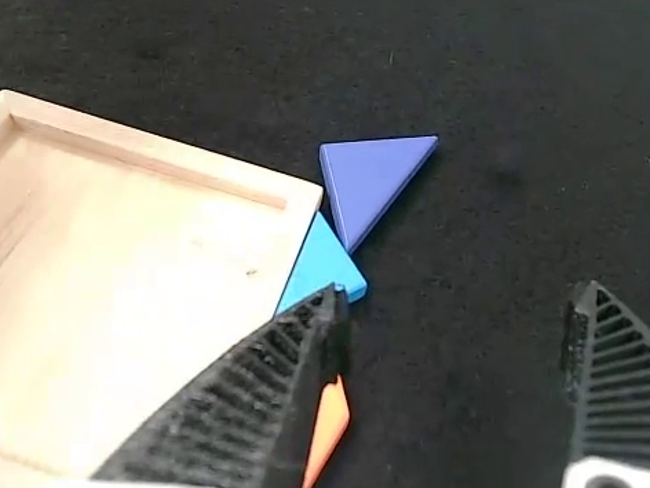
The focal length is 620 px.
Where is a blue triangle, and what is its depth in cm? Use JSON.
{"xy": [321, 270], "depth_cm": 19.7}
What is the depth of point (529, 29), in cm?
29.8
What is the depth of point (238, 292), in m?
0.19
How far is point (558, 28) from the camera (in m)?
0.30
